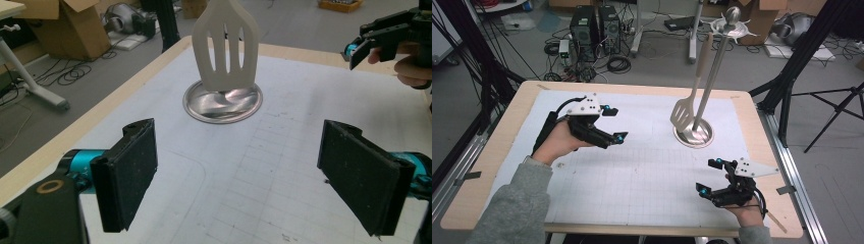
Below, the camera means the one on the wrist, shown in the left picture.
Q1. Which is the closer of the two, the point at (363, 123) or the point at (107, 25)? Use a full sentence.
A1. Comparing the point at (363, 123) with the point at (107, 25), the nearer to the camera is the point at (363, 123).

Q2. quick check: the point at (318, 212) or the point at (390, 184) closer to cam? Use a full sentence.
A2. In this photo, of the point at (318, 212) and the point at (390, 184), the one closer to the camera is the point at (390, 184).

Q3. If you measured straight from the point at (34, 33) to the point at (363, 123) with a ruler, what would you get? Use a full sentence.
A3. The Euclidean distance from the point at (34, 33) to the point at (363, 123) measures 102.6 inches.

Q4. Is it the point at (364, 164) or the point at (34, 33) that's farther from the camera? Use a full sentence.
A4. Given the point at (364, 164) and the point at (34, 33), the farther one from the lens is the point at (34, 33).

